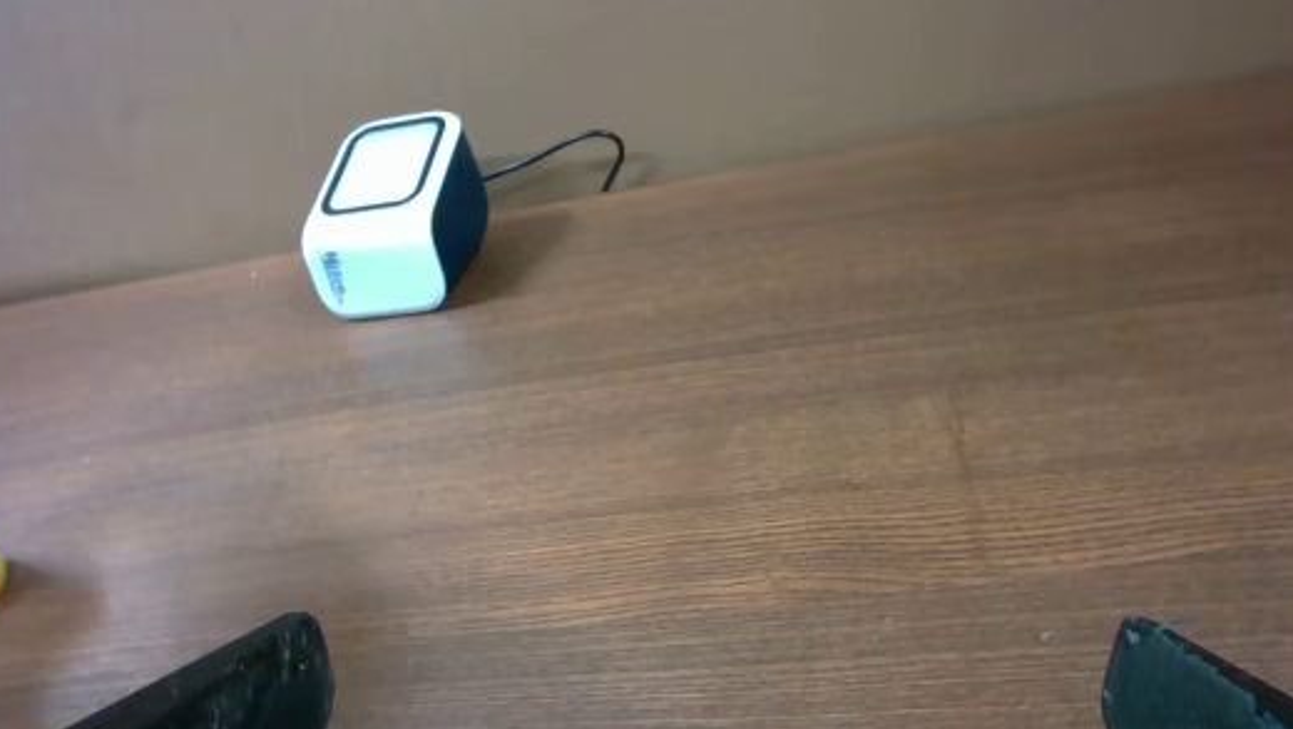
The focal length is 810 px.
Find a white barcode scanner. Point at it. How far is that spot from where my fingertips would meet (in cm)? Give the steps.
Where the fingertips would meet: pixel (716, 654), depth ≈ 9.5 cm
White barcode scanner: pixel (396, 222), depth ≈ 47.6 cm
Forward = object depth - fingertip depth = 47.6 - 9.5 = 38.1 cm
Right of the fingertips ≈ -19.0 cm
Down from the fingertips ≈ -11.5 cm
Total distance = √(forward² + right² + down²) = √(38.1² + (-19.0)² + (-11.5)²) = 44.1 cm
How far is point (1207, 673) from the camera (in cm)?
7.7
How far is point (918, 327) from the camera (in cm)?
38.8
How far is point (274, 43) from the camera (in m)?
0.56
